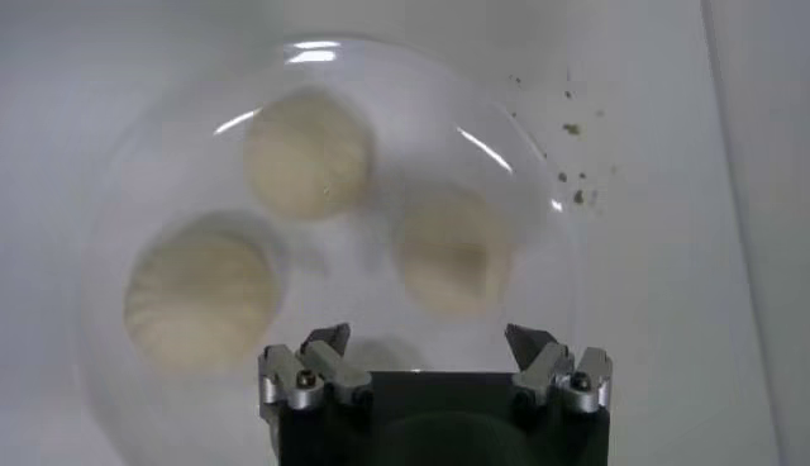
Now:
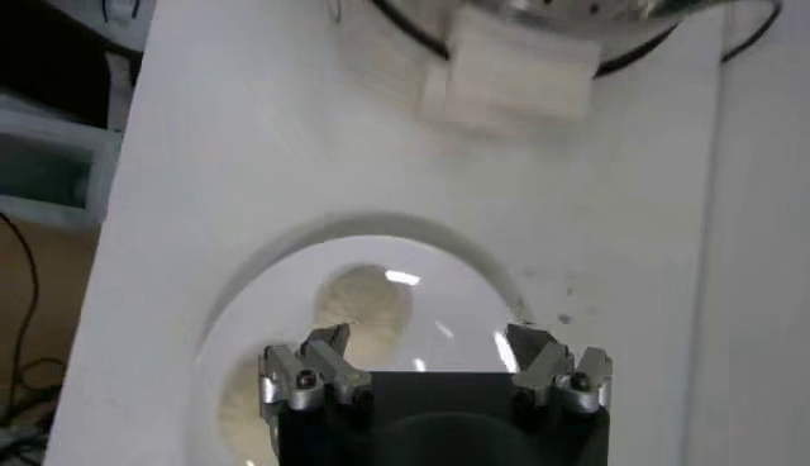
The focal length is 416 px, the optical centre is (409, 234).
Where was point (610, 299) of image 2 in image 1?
[619, 97]
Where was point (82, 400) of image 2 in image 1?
out of view
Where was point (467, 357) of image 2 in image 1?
[459, 195]
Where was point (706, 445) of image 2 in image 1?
[777, 247]
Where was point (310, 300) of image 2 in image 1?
[229, 152]
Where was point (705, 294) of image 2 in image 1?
[728, 74]
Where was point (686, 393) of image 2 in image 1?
[736, 195]
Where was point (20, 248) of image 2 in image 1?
out of view
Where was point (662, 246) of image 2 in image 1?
[664, 26]
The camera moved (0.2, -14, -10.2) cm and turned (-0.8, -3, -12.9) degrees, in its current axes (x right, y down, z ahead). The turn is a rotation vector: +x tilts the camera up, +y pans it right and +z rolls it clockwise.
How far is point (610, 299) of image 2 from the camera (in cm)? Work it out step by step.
In image 1: (619, 97)
Lens distortion: small
Corrected for the turn = (619, 97) rotated by (0.8, 3, 12.9) degrees = (675, 141)
Disparity in y = 141 - 299 = -158 px
Pixels from centre = 141 - 234 = -93 px
Depth = (focal length × move down - pixels from centre × move ahead) / disparity = (416 × (-14) - (-93) × (-10.2)) / (-158) = (-5824 - 948.6) / (-158) = -6772.6 / (-158) = 42.9 cm
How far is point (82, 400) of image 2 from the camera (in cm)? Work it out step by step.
In image 1: out of view, so can't triangulate
Depth by eye ≈ 35.3 cm
